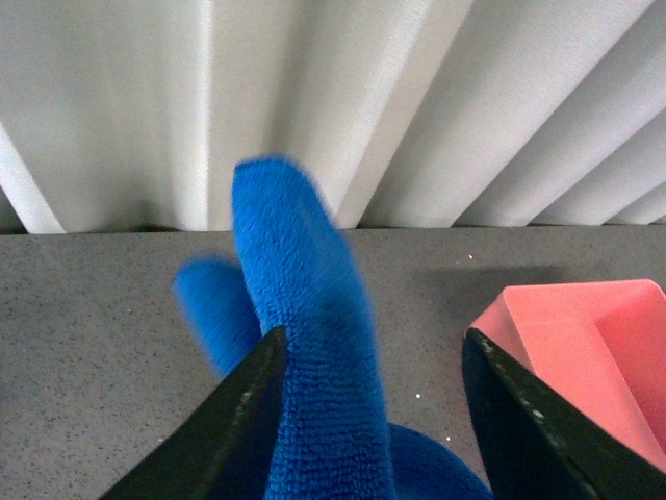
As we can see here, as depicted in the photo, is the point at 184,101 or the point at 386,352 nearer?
the point at 184,101

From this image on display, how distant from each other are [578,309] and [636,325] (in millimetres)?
73

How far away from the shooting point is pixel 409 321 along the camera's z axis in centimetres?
52.2

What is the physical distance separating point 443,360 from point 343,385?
425mm

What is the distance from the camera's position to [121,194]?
0.464 m

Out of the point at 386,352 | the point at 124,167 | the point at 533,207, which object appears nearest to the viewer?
the point at 124,167

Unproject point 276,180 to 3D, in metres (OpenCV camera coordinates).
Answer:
(-0.020, -0.026, 0.144)

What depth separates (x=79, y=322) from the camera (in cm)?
41.4

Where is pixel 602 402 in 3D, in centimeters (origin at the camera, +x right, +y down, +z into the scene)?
(34.7, 18.9, 53.1)

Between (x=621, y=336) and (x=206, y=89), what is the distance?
600 mm

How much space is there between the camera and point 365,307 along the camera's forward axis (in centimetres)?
13.2

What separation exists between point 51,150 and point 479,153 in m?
0.442

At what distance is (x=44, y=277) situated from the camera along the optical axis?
429mm

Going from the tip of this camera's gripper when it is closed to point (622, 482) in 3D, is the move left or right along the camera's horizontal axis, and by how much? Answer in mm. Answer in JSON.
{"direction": "right", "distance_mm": 32}

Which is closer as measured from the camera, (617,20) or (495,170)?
(617,20)

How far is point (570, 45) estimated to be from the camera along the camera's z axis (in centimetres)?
37.1

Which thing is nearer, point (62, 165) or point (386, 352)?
point (62, 165)

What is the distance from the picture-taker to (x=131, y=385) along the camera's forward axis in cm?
39.5

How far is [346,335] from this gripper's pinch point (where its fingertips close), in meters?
0.018

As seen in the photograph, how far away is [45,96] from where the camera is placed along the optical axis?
0.325 metres

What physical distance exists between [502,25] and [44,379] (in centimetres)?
52.7

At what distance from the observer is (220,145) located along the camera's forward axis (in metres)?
0.392

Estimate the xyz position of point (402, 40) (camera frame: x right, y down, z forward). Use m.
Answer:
(0.055, -0.171, 0.328)

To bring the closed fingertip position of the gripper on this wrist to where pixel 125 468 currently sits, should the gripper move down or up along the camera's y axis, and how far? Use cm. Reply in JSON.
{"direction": "down", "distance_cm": 16.2}

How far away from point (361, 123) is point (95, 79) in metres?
0.234

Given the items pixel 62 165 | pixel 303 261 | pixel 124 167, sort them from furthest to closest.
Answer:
1. pixel 124 167
2. pixel 62 165
3. pixel 303 261

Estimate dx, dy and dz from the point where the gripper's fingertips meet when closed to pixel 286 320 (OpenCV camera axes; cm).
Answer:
(-2.2, -0.4, 1.4)
